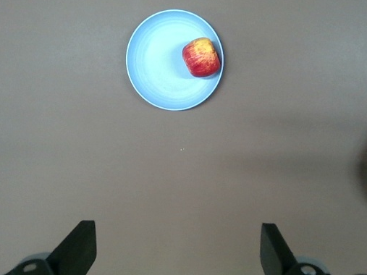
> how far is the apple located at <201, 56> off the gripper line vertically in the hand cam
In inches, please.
Moving 6.7 in up aligns it.
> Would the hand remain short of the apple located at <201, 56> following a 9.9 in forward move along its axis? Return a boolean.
True
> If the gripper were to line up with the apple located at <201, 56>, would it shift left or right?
Easy: right.
